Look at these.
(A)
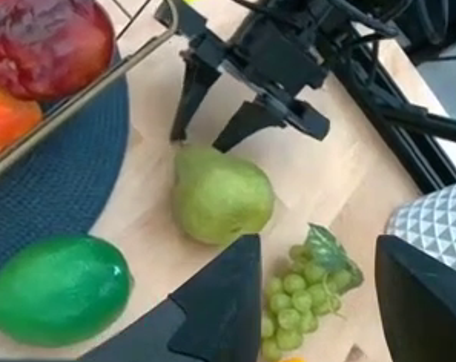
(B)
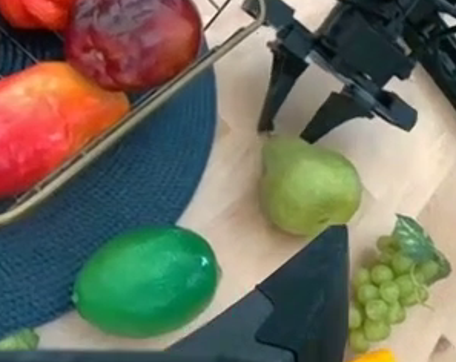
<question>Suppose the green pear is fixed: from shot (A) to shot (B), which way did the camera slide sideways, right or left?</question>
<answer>Left</answer>
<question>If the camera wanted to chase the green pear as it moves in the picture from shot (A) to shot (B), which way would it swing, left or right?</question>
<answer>Right</answer>
